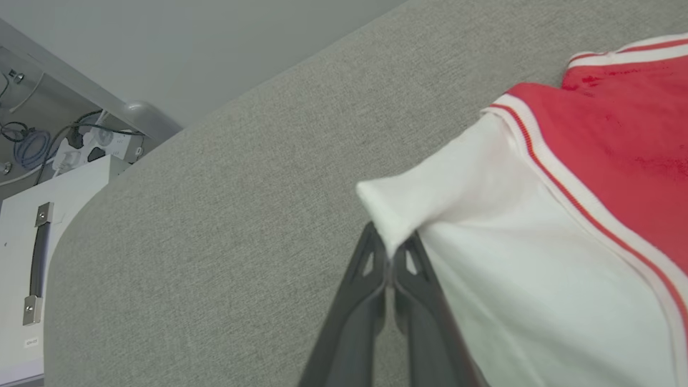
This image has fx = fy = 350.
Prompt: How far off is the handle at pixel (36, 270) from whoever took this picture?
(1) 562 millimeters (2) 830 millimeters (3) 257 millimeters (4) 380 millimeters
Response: 1

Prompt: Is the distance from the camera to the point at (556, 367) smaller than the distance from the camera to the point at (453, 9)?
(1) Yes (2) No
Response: 1

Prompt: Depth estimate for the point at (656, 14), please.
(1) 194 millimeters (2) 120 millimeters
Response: 1

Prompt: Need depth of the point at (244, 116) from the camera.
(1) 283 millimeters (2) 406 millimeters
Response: 1

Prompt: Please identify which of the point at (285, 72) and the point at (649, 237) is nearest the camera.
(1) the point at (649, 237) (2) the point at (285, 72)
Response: 1

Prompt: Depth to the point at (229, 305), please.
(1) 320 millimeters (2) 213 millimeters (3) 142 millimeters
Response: 2

